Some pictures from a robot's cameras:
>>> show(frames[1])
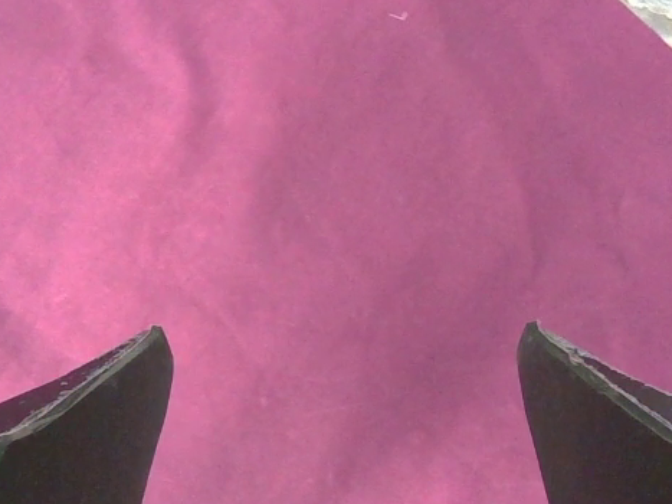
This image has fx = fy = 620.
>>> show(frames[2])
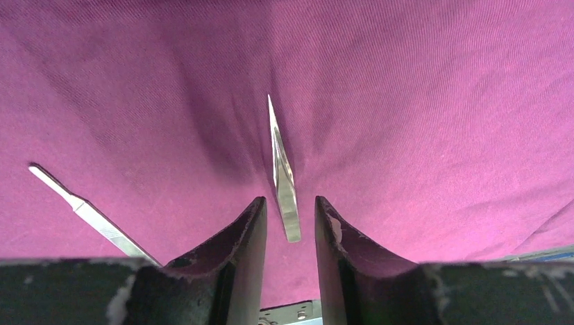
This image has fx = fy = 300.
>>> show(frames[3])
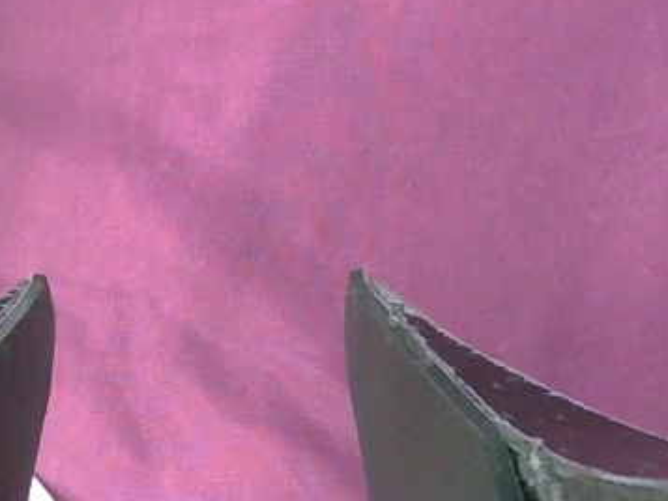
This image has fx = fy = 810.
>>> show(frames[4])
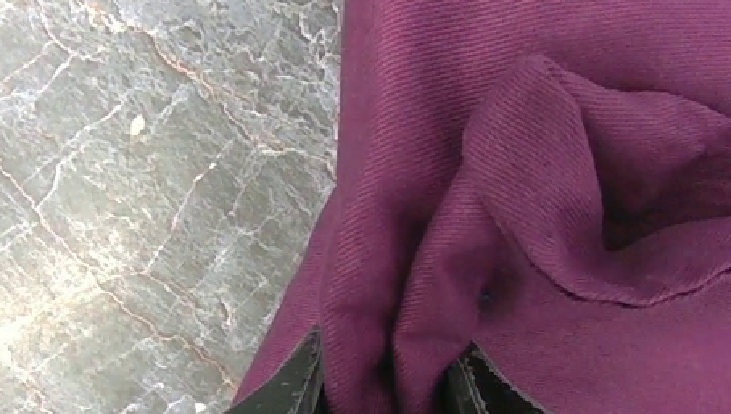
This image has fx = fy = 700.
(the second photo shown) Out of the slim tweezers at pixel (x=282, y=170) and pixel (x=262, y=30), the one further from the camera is the slim tweezers at pixel (x=282, y=170).
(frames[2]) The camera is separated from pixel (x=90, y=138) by 11.9 centimeters.
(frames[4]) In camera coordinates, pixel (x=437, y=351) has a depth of 11.6 centimeters.
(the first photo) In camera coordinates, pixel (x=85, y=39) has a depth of 24.6 centimeters.
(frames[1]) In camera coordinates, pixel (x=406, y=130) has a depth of 24.7 centimeters.
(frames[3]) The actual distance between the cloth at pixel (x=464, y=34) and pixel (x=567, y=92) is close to 3.4 centimeters.
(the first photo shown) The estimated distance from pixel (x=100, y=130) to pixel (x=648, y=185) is 21.9 centimeters.
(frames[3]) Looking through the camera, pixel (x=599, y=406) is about 23.5 centimeters away.
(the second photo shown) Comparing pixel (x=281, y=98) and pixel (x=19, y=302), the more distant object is pixel (x=281, y=98).
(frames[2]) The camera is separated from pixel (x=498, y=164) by 18.0 centimeters.
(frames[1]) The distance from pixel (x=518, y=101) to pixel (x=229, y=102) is 11.4 centimeters.
